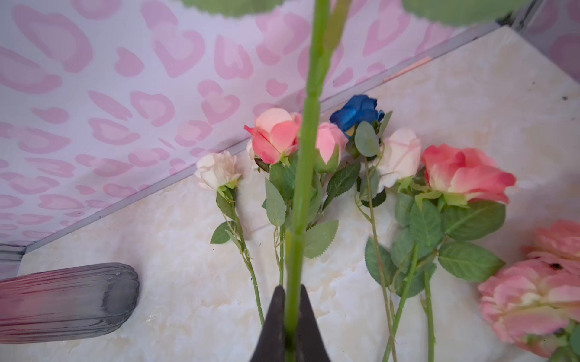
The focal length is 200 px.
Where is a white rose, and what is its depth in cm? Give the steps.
Location: (216, 174)
Opposite edges: (196, 176), (235, 168)
Size in the image = sqrt((235 - 196)^2 + (176 - 168)^2) = 40 px
Real size: about 6.5 cm
Distance from the camera = focal length * real size / size in the image = 200 * 6.5 / 40 = 32.5 cm
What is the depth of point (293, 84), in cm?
33.9
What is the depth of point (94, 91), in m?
0.276
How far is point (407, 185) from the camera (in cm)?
24.4
